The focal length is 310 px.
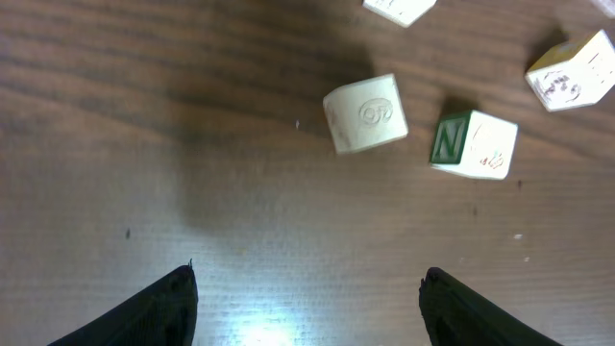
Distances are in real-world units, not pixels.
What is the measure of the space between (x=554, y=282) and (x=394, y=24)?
20.6 cm

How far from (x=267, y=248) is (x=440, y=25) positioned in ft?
0.550

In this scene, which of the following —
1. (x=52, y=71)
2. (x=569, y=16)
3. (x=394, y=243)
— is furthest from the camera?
(x=569, y=16)

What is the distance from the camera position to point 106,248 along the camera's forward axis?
153 mm

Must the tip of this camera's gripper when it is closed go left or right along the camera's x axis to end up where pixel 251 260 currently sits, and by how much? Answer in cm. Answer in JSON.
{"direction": "left", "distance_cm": 3.1}

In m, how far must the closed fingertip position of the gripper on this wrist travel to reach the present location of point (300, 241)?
0.080

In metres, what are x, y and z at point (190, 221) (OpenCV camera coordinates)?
(-0.062, 0.025, 0.162)

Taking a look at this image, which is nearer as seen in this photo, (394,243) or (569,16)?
(394,243)

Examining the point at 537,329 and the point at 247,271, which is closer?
the point at 247,271

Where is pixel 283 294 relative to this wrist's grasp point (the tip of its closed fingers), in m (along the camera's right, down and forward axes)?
(-0.014, 0.034, 0.079)

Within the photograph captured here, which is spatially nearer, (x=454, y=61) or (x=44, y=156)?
(x=44, y=156)

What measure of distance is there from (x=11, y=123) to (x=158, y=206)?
74 millimetres

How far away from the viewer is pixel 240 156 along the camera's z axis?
16.6cm

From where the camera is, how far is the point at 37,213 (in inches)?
5.76

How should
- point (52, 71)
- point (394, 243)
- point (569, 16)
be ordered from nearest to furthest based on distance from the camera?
point (52, 71) → point (394, 243) → point (569, 16)

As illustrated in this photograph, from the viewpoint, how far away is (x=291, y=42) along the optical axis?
169 millimetres

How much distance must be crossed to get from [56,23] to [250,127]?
10.1cm

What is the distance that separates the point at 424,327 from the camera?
0.194 meters

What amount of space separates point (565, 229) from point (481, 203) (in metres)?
0.072

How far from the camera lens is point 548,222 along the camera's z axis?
0.212m

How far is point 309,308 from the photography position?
17.7 centimetres

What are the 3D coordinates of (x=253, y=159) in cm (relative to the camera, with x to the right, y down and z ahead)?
(-3.0, -0.8, 16.7)

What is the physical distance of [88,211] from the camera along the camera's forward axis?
0.496ft

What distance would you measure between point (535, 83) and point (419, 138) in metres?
0.088

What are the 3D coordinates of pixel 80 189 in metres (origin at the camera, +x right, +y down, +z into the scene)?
(-0.112, 0.008, 0.150)

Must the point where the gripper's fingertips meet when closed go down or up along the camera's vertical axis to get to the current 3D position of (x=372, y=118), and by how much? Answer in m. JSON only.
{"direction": "up", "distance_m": 0.060}

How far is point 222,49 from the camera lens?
0.162 m
